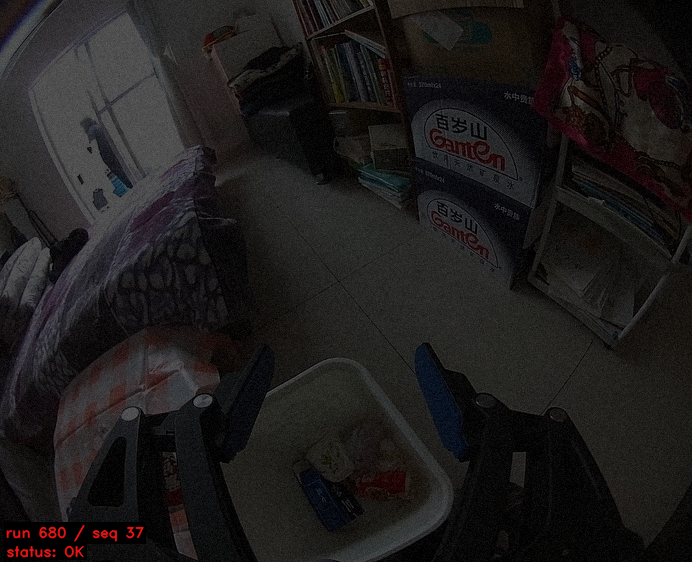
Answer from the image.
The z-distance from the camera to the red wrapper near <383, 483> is 35 cm.
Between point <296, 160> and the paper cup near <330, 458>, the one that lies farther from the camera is point <296, 160>.
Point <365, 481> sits 36 cm from the camera.
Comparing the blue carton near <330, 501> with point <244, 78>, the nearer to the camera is the blue carton near <330, 501>.
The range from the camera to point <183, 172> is 82 cm.
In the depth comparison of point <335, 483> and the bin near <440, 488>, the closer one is the bin near <440, 488>.
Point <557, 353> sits 44 cm from the camera.
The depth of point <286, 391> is 29 cm.
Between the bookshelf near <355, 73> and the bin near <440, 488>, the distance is 103 cm.
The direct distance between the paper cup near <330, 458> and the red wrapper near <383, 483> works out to 10 cm.
